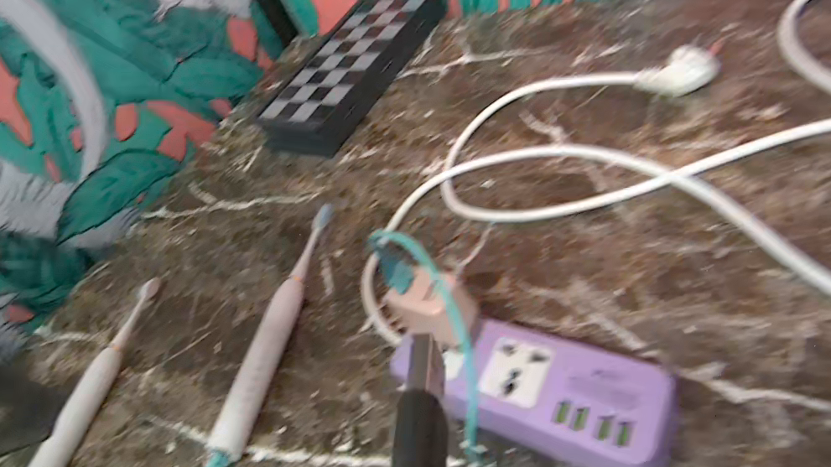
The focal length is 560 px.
Prompt: Give me the longest visible dimension of the purple power strip. Tell me briefly.
Response: I'd put the purple power strip at 9.8 cm.

